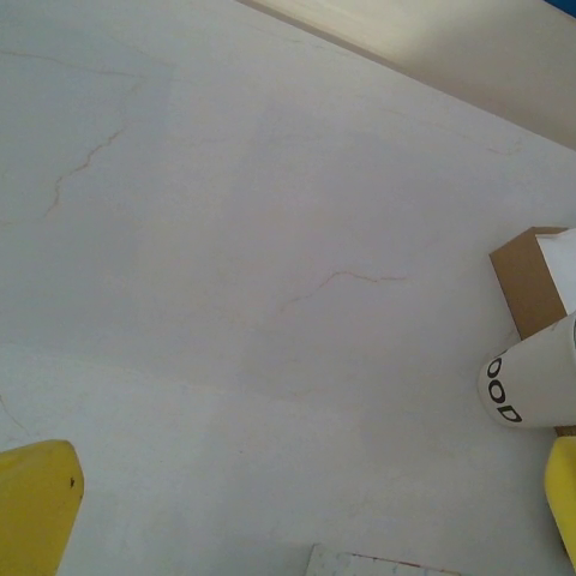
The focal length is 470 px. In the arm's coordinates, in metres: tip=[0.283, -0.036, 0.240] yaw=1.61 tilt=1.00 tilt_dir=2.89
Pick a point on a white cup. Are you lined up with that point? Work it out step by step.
White cup: at (533, 387)
Spot straight below the gripper: (160, 511)
Gap right in the image ≈ 0.252 m
Gap up in the image ≈ 0.083 m
Image right, in the arm's axes = (cos(yaw), sin(yaw)) = (cos(1.61), sin(1.61)) = (-0.039, 0.999)
Image up, in the arm's axes = (-sin(yaw), cos(yaw)) = (-0.999, -0.039)
Move = gap right · image right + gap up · image up = 0.252 · (-0.039, 0.999) + 0.083 · (-0.999, -0.039) = (-0.093, 0.249) m
Goal = tip + move = (0.283, -0.036) + (-0.093, 0.249) = (0.190, 0.213) m
Distance to move = √((-0.093)² + 0.249²) = 0.266 m
Lined up (within 0.02 m)? 0.266 ≥ 0.02, so no
